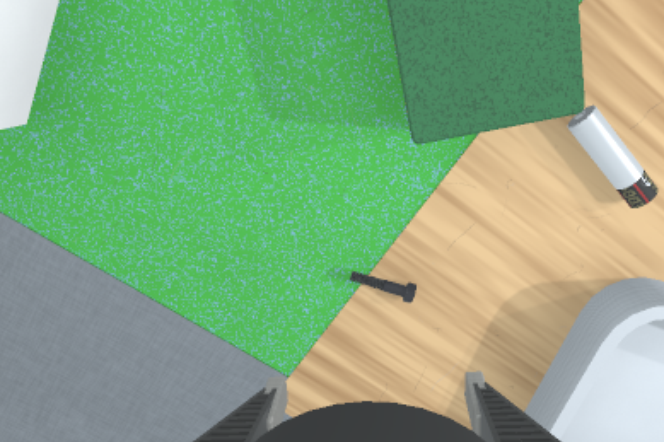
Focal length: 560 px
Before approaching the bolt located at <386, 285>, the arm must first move 4 mm to the right and 1 mm up.
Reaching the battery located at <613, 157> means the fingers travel 103 mm to the right, 65 mm up and 77 mm forward.
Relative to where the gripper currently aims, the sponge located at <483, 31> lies 40 mm to the right and 115 mm up.
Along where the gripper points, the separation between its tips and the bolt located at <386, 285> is 85 mm.
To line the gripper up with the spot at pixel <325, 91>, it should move 23 mm to the left and 92 mm up.
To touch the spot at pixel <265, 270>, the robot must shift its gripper 57 mm to the left, 6 mm up and 94 mm forward.
